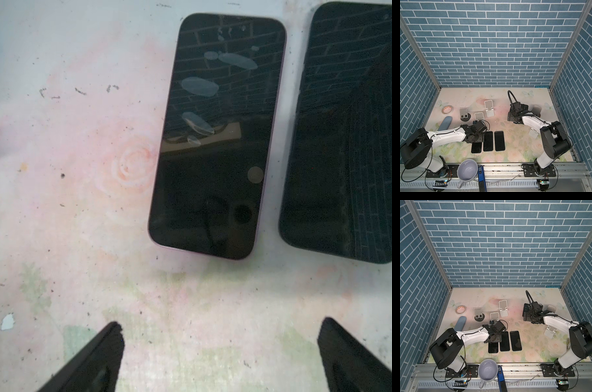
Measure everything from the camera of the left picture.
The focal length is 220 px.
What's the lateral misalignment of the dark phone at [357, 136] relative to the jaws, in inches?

Right by 3.5 inches.

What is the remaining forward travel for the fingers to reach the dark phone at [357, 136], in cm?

7.7 centimeters.

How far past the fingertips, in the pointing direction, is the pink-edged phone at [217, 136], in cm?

8.4 centimeters.

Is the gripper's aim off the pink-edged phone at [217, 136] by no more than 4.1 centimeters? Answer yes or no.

No.

